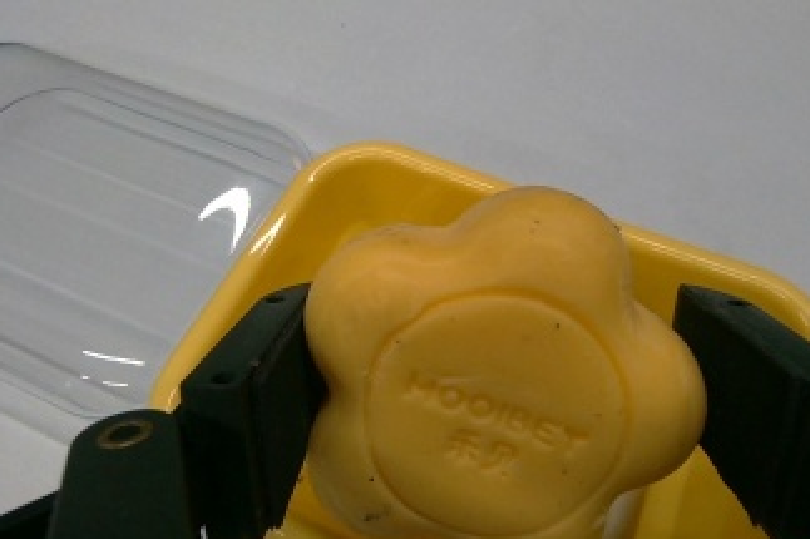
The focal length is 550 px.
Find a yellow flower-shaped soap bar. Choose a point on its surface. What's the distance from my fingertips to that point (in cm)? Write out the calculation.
Where the fingertips would meet: at (493, 332), depth ~ 11.2 cm
Yellow flower-shaped soap bar: at (515, 407), depth ~ 7.2 cm
Ahead = object depth - fingertip depth = 7.2 - 11.2 = -4.0 cm
Right of the fingertips ~ 0.0 cm
Down from the fingertips ~ 0.8 cm
Total distance = sqrt(ahead**2 + right**2 + down**2) = sqrt((-4.0)**2 + 0.0**2 + 0.8**2) = 4.1 cm
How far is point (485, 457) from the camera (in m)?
0.074
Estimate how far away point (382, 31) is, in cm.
20.5
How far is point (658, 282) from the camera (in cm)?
12.6
